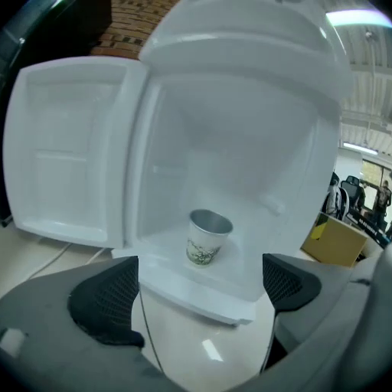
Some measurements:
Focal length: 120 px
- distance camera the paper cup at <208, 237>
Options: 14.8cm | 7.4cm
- 14.8cm
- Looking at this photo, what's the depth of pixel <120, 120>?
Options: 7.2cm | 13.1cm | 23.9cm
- 13.1cm
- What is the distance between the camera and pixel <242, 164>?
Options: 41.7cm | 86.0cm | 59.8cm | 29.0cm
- 29.0cm
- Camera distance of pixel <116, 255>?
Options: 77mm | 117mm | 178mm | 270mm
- 178mm
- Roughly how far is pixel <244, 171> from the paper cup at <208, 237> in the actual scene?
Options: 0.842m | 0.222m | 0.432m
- 0.222m
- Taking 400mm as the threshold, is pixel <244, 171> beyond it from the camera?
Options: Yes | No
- No
